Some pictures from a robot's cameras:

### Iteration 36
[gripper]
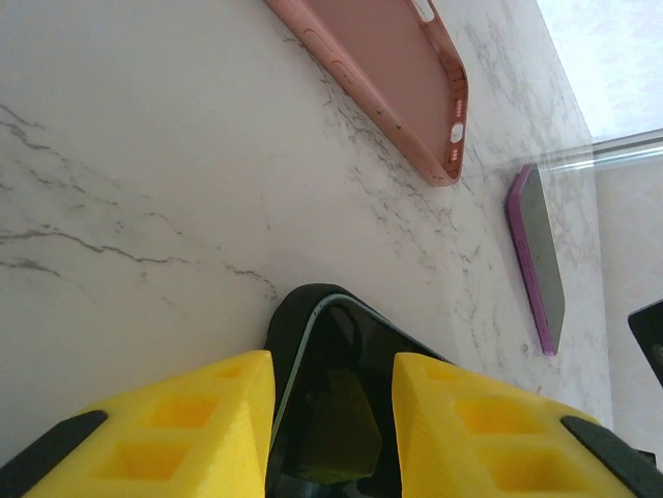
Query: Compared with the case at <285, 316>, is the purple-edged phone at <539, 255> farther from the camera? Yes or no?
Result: yes

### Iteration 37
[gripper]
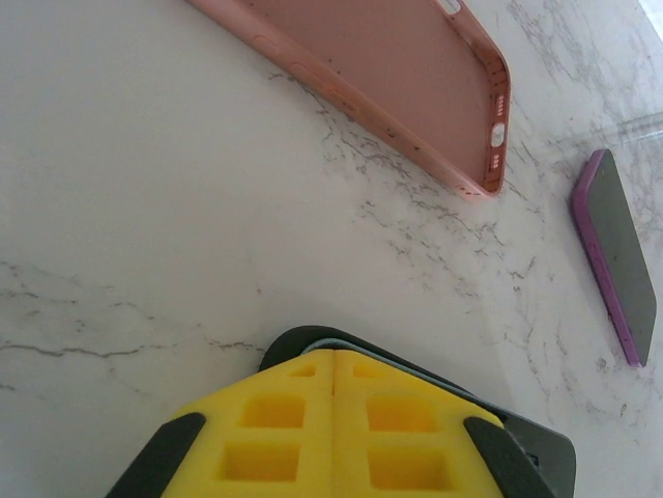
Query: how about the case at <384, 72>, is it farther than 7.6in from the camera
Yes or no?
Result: no
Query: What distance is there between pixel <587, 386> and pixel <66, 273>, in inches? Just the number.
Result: 10.4

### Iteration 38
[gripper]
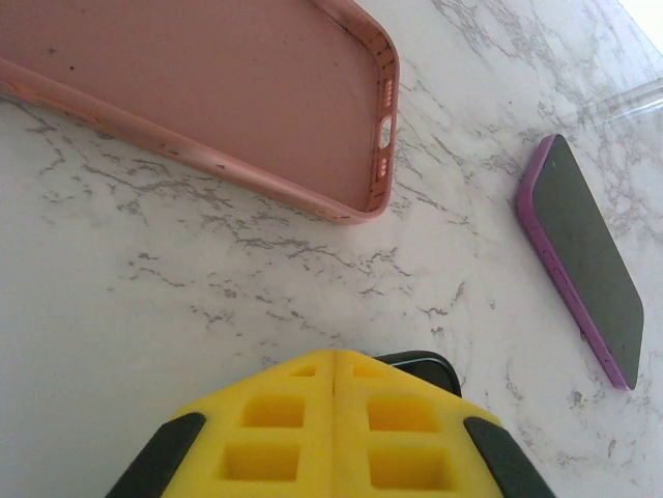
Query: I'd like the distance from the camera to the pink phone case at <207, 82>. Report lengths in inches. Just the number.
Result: 4.1
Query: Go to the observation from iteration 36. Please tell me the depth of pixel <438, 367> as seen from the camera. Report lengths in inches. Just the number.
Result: 3.2
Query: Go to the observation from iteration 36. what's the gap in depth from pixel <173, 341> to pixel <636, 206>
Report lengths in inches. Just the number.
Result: 23.1

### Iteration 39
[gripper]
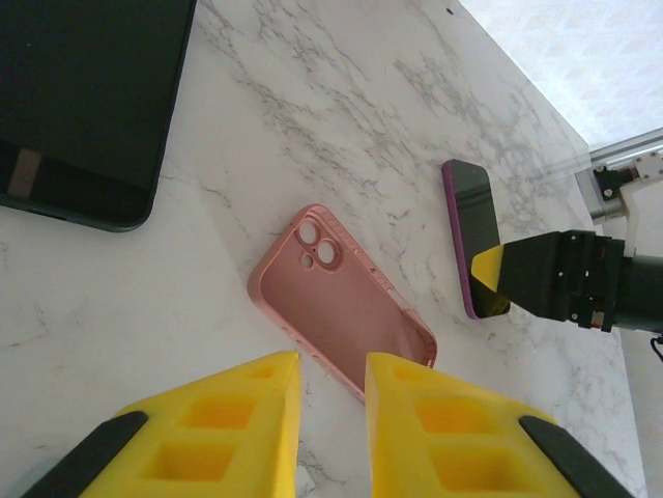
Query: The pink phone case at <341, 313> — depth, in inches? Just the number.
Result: 10.0

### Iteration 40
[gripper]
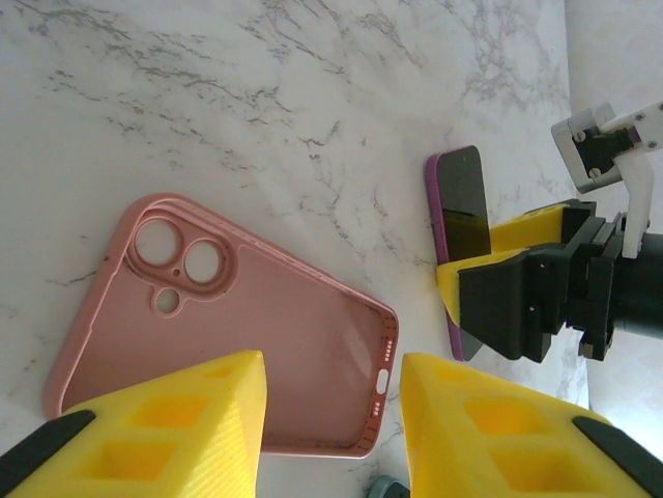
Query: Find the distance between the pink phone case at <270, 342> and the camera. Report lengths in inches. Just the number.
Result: 6.4
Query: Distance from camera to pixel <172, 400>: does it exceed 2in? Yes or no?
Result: yes
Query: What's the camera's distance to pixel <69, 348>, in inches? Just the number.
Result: 4.2
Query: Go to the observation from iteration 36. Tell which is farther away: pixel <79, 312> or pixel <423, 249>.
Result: pixel <423, 249>
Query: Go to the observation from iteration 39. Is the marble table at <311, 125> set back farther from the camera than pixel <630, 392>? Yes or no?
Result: no
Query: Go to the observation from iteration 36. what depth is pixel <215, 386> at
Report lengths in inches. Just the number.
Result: 2.9
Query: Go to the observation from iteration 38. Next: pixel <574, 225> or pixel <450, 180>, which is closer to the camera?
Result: pixel <450, 180>
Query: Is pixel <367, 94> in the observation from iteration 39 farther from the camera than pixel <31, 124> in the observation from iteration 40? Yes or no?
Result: yes
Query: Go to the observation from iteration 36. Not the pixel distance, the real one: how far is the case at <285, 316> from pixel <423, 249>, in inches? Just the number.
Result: 3.6
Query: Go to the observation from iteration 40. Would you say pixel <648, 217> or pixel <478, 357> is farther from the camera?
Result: pixel <478, 357>
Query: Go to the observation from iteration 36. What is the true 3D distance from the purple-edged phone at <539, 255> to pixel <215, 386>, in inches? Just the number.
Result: 11.4
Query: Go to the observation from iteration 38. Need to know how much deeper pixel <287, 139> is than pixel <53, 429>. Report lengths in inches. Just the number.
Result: 1.7
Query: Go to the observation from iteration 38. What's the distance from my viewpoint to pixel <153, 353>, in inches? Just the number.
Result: 3.4
